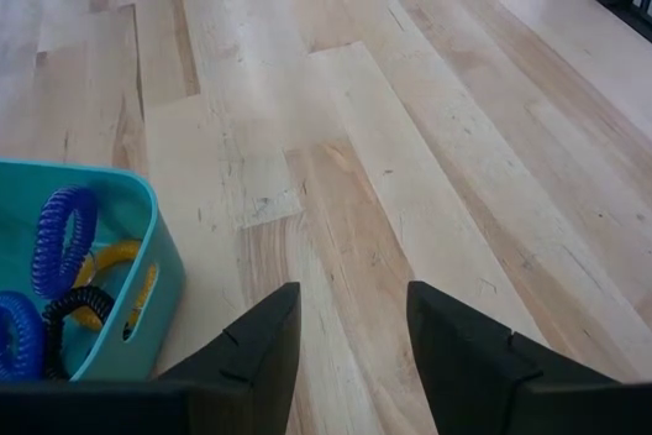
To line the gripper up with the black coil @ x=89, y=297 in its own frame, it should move 117 mm to the left and 38 mm down.
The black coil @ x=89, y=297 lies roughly 139 mm from the fingertips.
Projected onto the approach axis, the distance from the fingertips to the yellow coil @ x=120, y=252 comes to 100 mm.
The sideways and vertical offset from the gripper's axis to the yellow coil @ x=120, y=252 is 118 mm to the left and 31 mm down.
